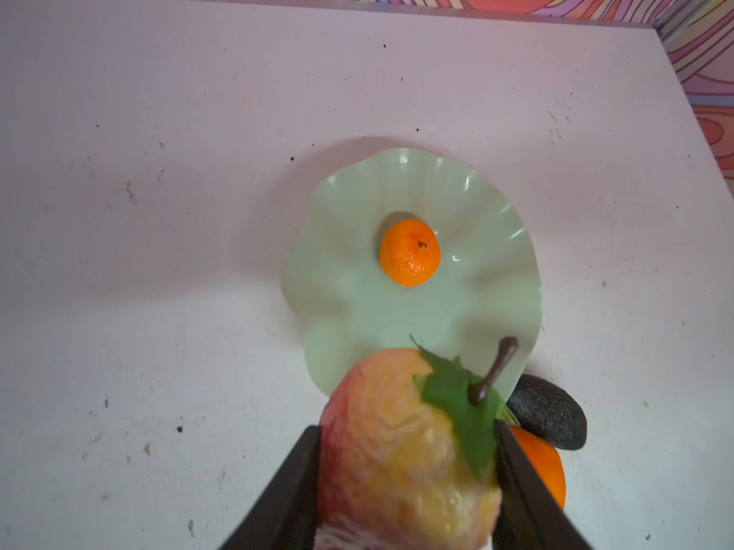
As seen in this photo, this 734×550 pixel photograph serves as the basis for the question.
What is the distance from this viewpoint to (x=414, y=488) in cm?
7.2

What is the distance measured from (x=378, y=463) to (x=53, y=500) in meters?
0.29

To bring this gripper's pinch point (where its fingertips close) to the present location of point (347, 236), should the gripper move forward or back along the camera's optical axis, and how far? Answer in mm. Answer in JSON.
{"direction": "forward", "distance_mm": 198}

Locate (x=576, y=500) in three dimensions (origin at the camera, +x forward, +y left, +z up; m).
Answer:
(0.297, -0.213, -0.214)

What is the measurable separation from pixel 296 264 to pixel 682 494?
475mm

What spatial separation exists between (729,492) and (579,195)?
1.214 ft

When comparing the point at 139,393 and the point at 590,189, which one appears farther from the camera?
the point at 590,189

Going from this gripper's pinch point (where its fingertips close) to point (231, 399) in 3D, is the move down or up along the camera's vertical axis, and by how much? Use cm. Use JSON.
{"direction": "down", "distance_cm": 4.7}

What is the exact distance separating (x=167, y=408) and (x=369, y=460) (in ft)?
0.82

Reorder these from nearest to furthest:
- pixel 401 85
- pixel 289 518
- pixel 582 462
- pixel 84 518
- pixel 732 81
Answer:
1. pixel 289 518
2. pixel 84 518
3. pixel 582 462
4. pixel 401 85
5. pixel 732 81

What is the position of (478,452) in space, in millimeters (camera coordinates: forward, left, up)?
(77, -29, -42)

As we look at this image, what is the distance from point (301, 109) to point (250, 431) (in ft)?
0.98

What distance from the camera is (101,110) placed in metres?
0.31

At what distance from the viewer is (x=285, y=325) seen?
290 mm

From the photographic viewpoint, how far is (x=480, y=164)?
1.208ft

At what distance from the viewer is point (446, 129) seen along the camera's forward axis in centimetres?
37.0

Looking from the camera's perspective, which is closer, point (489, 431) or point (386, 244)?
point (489, 431)

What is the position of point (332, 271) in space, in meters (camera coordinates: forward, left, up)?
(0.282, 0.029, 0.003)

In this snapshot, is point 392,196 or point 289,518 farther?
point 392,196

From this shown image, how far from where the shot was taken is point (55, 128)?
0.972ft

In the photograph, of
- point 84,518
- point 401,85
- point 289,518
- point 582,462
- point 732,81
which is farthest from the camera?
point 732,81

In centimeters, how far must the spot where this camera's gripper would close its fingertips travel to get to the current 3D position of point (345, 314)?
20.1

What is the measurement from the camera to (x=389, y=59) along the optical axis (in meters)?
0.38

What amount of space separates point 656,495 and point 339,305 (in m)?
0.39

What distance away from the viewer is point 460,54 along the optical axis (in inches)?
15.83

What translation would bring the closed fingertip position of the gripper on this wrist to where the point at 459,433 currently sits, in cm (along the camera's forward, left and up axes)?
(-1.7, -1.6, 1.2)

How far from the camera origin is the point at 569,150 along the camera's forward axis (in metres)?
0.40
